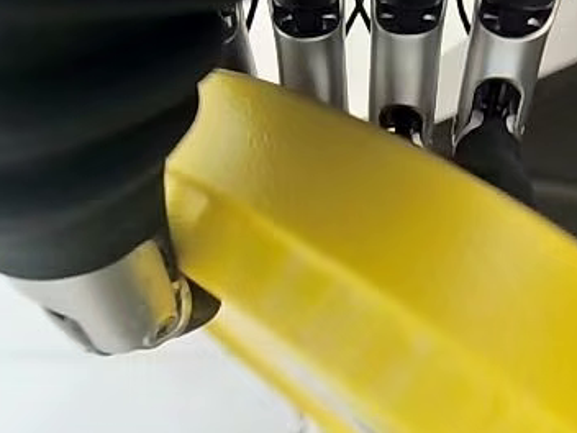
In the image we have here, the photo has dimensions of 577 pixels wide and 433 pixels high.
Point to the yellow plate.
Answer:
(510,387)

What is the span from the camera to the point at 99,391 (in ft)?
1.291

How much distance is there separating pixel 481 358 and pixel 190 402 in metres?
0.369

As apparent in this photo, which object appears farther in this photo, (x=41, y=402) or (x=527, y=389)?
(x=41, y=402)

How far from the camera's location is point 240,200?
80mm

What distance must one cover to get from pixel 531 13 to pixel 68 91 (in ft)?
0.295

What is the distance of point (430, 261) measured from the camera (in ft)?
0.226

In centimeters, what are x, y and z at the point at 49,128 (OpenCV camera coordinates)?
(-2.2, -0.8, 5.2)

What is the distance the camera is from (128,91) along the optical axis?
5.4cm

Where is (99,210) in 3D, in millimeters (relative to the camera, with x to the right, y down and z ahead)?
(-22, -1, 65)

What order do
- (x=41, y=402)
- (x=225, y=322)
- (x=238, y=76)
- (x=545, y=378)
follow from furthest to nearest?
(x=41, y=402) > (x=225, y=322) > (x=238, y=76) > (x=545, y=378)

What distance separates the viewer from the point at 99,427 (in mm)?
395

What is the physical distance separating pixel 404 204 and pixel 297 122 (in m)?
0.021

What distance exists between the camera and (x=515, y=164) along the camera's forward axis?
0.354 feet

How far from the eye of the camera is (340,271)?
0.072 meters

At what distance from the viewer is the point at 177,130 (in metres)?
0.064

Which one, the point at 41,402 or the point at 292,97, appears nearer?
the point at 292,97
